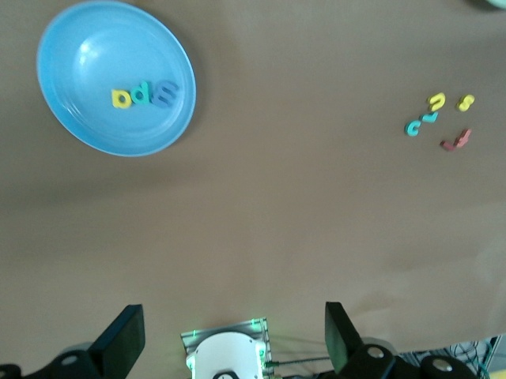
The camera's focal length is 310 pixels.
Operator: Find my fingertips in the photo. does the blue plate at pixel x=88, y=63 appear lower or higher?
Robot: In the photo, the blue plate at pixel x=88, y=63 appears higher than the fingertips.
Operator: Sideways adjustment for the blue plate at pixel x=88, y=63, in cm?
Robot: Best guess: 21.5 cm left.
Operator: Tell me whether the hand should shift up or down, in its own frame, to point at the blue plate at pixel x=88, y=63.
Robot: Move the gripper up.
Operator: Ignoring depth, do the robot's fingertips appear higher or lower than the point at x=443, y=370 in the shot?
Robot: In the shot, the robot's fingertips appear higher than the point at x=443, y=370.
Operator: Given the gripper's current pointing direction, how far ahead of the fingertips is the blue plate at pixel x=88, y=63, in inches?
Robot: 10.3 in more.
